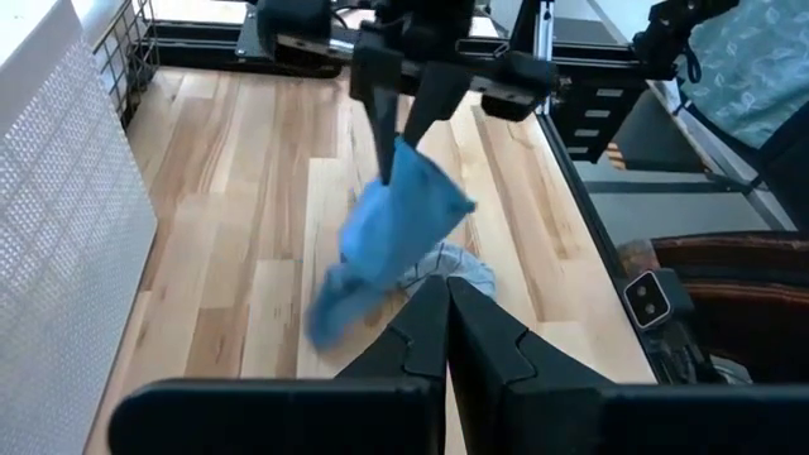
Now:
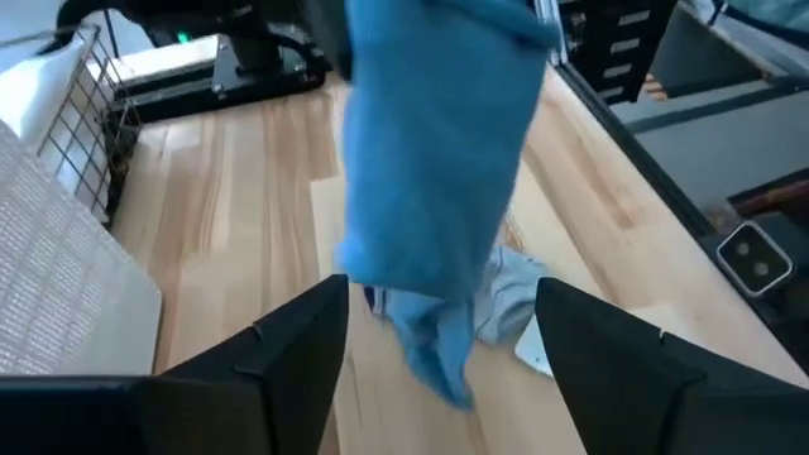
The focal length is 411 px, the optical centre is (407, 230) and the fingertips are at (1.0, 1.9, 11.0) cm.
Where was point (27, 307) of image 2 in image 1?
[74, 198]
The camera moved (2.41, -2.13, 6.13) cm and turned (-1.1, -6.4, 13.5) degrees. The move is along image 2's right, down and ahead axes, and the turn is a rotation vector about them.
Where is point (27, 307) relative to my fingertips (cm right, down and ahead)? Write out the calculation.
In image 1: (74, 198)
Lens distortion: small
Corrected for the turn = (74, 198) rotated by (1.1, 6.4, -13.5) degrees = (144, 260)
Shift in x = 144 - 27 = 117 px
Pixels from centre = 144 - 407 = -263 px
Depth = (focal length * move right - pixels from centre * move ahead) / shift = (411 * 2.41 - (-263) * 6.13) / 117 = (990.51 - (-1612.19)) / 117 = 2602.7 / 117 = 22.2 cm
Right of the camera ≈ -20.8 cm
Down from the camera ≈ 4.2 cm
Offset = (right, down, depth) - fingertips = (-20.8, 4.2, 22.2) - (1.0, 1.9, 11.0) = (-21.8, 2.3, 11.2) cm
Between the fingers? no
